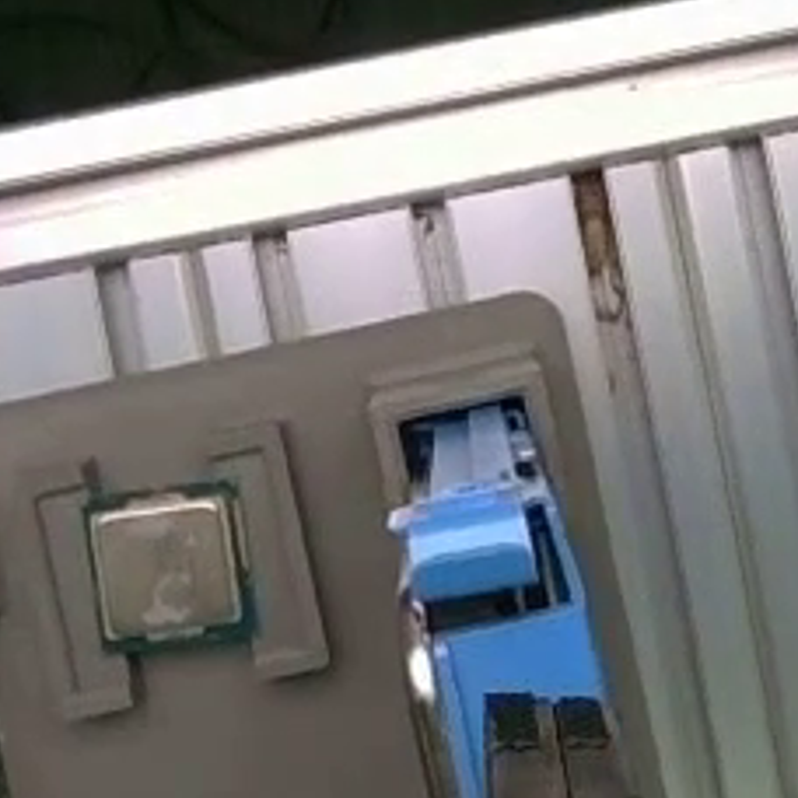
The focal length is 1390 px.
**Question:** Tell me the width of the processor chip in the real world. (Unit: cm) Tell me briefly.
**Answer:** About 3.5cm across.

